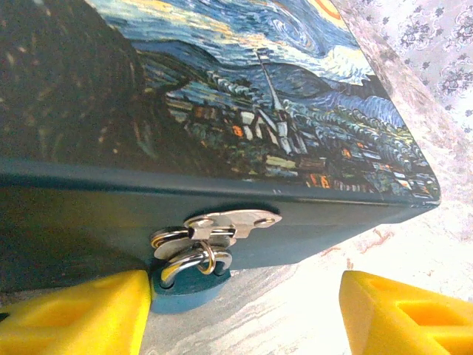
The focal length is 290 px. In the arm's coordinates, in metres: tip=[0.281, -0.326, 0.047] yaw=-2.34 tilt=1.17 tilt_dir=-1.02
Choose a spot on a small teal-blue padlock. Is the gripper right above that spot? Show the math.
Small teal-blue padlock: at (185, 284)
Going straight down, the gripper lands at: (204, 307)
Error right in the picture: about -0.017 m
Error up in the picture: about 0.000 m
Picture right, in the arm's axes = (cos(yaw), sin(yaw)) = (cos(-2.34), sin(-2.34)) = (-0.696, -0.718)
Picture up, in the arm's axes = (-sin(yaw), cos(yaw)) = (0.718, -0.696)
Move = error right * picture right + error up * picture up = -0.017 * (-0.696, -0.718) + 0.000 * (0.718, -0.696) = (0.012, 0.012) m
New position = tip + move = (0.281, -0.326) + (0.012, 0.012) = (0.293, -0.314) m
Length of the move = sqrt(0.012^2 + 0.012^2) = 0.017 m
Lined up (within 0.02 m)? 0.017 < 0.02, so yes
